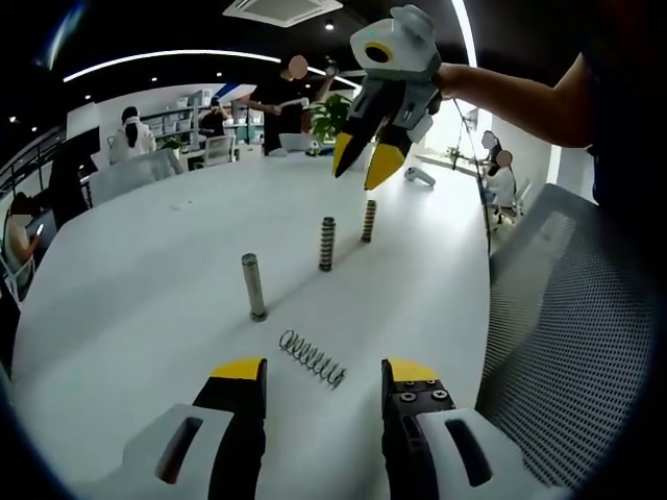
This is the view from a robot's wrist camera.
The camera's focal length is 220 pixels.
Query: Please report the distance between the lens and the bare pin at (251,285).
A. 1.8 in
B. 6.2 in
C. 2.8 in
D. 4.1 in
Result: B. 6.2 in
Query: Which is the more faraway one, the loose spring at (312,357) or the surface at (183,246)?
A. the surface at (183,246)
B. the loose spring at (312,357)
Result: A. the surface at (183,246)
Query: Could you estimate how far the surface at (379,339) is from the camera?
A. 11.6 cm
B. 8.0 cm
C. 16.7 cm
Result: C. 16.7 cm
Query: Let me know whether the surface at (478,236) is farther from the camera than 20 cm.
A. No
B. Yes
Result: B. Yes
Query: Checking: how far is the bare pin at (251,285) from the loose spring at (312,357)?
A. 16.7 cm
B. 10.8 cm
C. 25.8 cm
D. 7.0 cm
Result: D. 7.0 cm
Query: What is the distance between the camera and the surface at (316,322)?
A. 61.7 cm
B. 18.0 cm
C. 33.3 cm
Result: B. 18.0 cm
